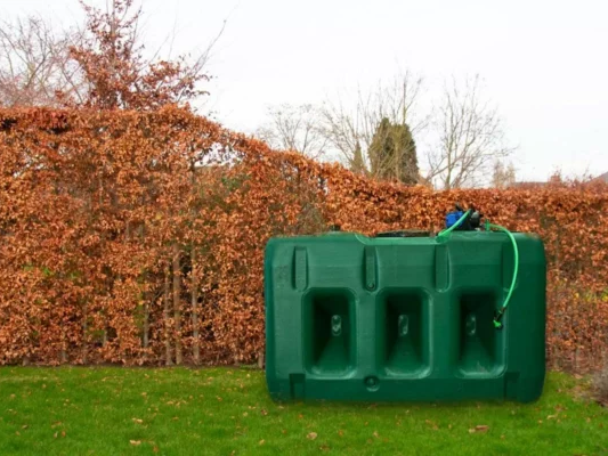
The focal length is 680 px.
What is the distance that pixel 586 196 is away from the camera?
7996 millimetres

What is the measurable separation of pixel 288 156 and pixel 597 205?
3.69 m

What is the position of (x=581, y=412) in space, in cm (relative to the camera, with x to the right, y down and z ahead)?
(245, 163, 601)

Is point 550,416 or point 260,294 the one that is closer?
point 550,416

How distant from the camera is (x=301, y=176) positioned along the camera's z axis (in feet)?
25.8

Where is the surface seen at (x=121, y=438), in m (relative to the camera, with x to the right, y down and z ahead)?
(-1.32, 1.52, 4.96)

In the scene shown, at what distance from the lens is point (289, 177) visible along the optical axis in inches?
310

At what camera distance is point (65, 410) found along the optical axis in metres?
5.71

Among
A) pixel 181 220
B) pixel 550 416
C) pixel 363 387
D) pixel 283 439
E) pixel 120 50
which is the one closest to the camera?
pixel 363 387

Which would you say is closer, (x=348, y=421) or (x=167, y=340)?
(x=348, y=421)

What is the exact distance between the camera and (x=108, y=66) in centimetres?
1307

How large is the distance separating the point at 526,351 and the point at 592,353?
6928 millimetres

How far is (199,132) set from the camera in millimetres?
7904

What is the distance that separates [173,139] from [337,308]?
620 cm

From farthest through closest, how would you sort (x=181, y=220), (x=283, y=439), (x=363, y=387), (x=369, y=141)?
(x=369, y=141), (x=181, y=220), (x=283, y=439), (x=363, y=387)

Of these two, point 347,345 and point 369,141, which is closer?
point 347,345

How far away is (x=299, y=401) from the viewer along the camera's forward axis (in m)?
2.11

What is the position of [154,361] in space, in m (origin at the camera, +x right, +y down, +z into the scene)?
(-1.78, 1.60, 8.17)

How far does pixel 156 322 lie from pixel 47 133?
2517mm

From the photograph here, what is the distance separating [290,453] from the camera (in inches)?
182

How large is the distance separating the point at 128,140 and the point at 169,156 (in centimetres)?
50

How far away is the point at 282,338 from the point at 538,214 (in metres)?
6.67

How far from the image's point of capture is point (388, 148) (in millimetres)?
23329
